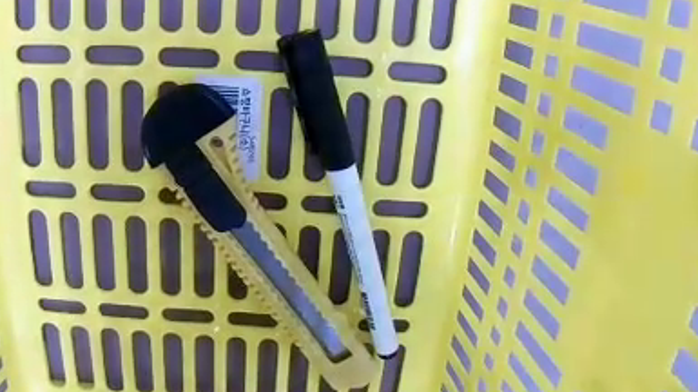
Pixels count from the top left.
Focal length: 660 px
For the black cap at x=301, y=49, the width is 15 mm.
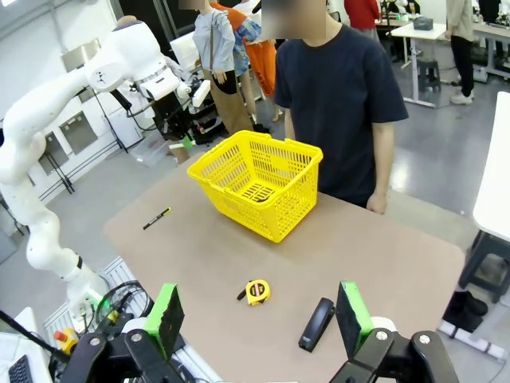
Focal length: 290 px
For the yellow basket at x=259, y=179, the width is 371 mm.
